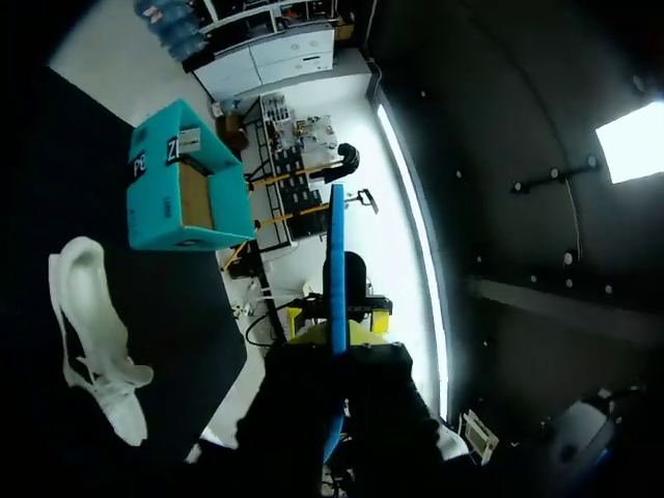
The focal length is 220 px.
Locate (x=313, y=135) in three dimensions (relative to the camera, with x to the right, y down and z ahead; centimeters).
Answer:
(-42.2, -172.5, 323.5)

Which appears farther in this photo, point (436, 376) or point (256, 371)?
point (436, 376)

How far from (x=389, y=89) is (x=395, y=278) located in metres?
3.163

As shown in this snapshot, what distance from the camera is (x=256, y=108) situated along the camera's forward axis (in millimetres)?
2868

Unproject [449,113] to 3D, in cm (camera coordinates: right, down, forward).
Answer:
(163.9, -191.3, 255.0)

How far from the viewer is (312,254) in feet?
10.429

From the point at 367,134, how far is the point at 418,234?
186.1cm

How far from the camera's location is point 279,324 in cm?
324.4

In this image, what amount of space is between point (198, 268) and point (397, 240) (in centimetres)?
305.1

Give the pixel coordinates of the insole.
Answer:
[336, 259]

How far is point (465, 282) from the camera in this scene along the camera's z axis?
117.23 inches

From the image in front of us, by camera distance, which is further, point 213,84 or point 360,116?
point 360,116

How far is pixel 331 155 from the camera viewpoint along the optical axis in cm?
315.9

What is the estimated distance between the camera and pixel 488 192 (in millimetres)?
2399

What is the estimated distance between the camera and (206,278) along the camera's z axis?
1.819 ft

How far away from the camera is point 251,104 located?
2721mm

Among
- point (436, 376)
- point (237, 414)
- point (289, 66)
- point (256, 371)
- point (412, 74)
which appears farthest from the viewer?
point (436, 376)

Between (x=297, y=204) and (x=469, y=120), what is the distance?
263.8 centimetres
